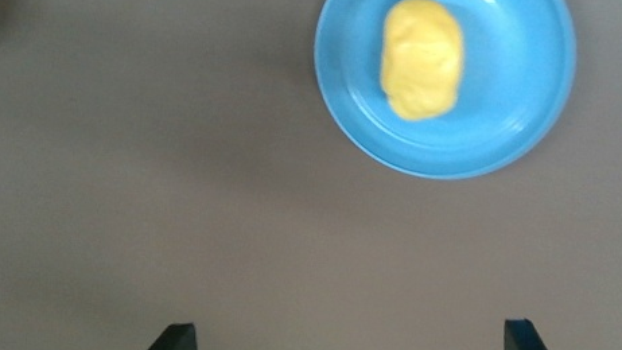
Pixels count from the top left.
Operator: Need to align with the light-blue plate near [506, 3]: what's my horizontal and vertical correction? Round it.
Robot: Right: 4 inches and up: 5 inches
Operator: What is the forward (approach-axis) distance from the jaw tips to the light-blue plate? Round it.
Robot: 9 inches
